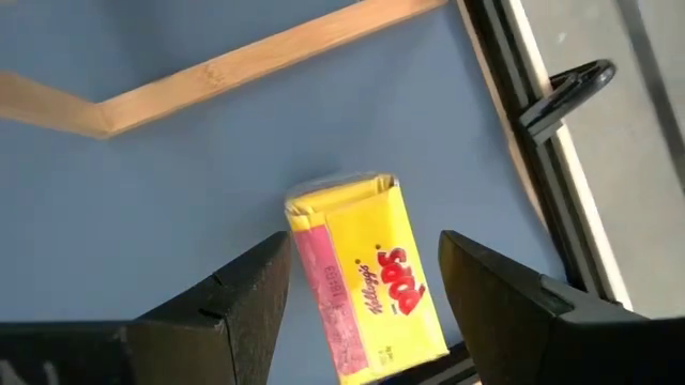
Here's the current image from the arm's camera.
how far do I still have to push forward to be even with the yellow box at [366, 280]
1.6 centimeters
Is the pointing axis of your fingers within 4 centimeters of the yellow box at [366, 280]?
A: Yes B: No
A
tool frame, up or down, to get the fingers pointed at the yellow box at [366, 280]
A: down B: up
A
